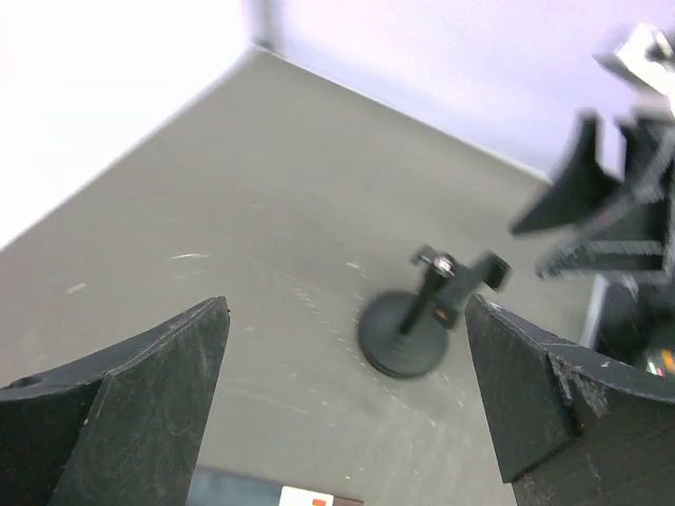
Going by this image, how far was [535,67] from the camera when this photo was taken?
2.124 feet

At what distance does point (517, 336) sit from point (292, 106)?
696 millimetres

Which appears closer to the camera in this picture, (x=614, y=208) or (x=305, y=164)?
(x=614, y=208)

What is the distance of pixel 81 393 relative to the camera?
0.070 m

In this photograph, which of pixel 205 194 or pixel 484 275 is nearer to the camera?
pixel 484 275

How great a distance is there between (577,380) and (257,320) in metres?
0.462

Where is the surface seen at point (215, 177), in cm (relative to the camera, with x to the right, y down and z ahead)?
(-19.3, -11.5, 62.4)

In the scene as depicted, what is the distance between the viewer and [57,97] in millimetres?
529

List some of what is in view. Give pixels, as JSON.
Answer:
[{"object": "phone stand", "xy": [422, 322]}]

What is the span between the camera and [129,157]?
0.629 meters

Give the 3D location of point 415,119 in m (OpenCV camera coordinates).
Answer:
(0.130, -0.242, 0.742)

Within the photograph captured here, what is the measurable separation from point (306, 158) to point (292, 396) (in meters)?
0.372

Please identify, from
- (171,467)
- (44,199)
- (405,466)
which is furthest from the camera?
(44,199)

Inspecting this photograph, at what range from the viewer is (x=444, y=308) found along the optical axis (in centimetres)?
34.7

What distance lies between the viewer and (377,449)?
0.445 m

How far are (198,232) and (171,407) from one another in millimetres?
496

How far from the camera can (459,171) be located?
2.241 ft

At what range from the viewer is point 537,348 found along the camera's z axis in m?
0.094
